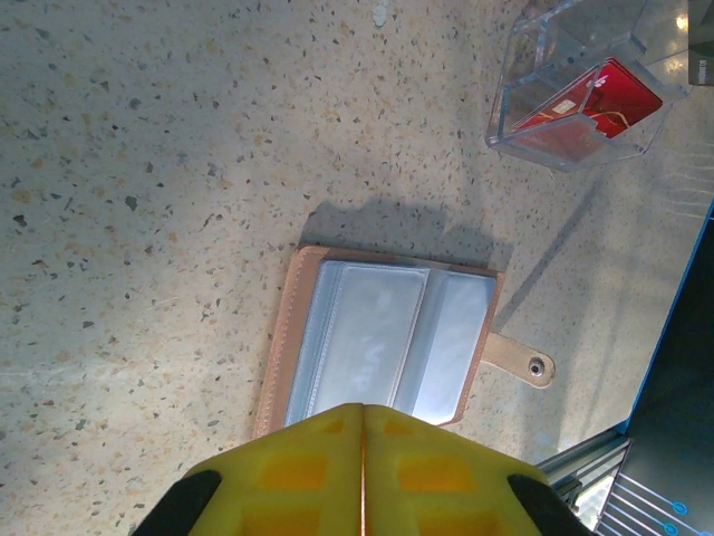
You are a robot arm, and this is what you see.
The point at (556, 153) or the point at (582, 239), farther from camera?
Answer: The point at (582, 239) is further away.
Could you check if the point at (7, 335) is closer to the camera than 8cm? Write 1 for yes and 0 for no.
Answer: 0
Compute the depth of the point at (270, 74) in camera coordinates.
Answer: 14.8cm or so.
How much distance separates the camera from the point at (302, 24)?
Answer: The point at (302, 24) sits about 15.0cm away.
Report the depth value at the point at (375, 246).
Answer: It's 20.4cm away.
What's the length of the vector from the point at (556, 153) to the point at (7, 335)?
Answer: The distance is about 26.5cm.
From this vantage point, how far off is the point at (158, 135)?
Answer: Its depth is about 13.1cm.
